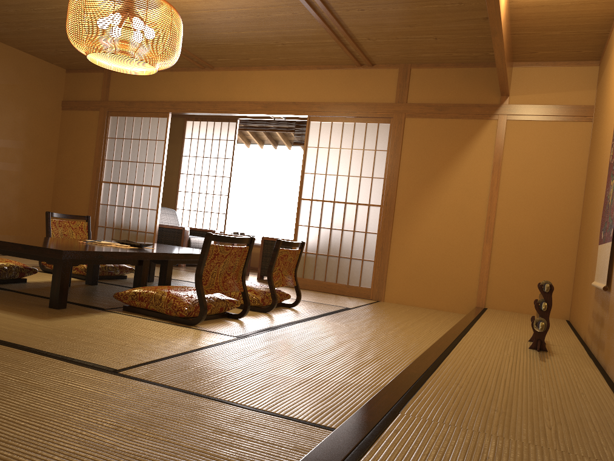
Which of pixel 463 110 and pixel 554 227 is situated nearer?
pixel 554 227

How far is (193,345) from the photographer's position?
2.60 m

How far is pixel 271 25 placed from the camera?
5036 millimetres

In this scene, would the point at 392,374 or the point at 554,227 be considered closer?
the point at 392,374

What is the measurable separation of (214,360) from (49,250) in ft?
4.31

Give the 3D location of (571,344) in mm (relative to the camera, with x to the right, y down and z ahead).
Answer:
(1700, 731, 3442)

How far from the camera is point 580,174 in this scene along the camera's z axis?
4.98m

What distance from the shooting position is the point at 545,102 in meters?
5.13

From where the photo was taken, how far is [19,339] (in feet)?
7.61

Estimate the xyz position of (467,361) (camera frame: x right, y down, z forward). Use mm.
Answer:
(756, 615, 2517)

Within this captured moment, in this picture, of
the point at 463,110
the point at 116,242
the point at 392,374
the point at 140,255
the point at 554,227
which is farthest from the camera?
the point at 463,110

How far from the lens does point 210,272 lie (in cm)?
316

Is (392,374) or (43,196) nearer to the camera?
(392,374)

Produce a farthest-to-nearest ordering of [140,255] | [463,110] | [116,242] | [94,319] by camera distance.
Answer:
[463,110] → [116,242] → [140,255] → [94,319]

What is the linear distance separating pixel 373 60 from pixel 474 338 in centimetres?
347

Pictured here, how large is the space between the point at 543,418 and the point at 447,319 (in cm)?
303

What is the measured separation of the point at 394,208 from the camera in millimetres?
5628

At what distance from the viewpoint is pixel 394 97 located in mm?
5693

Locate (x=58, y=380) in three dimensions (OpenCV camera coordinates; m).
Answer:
(-0.86, 0.51, 1.84)

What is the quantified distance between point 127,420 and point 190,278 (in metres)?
4.23

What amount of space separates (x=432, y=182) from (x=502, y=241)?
0.90 m

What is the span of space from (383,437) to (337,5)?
389 cm

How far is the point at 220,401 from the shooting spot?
5.92 ft
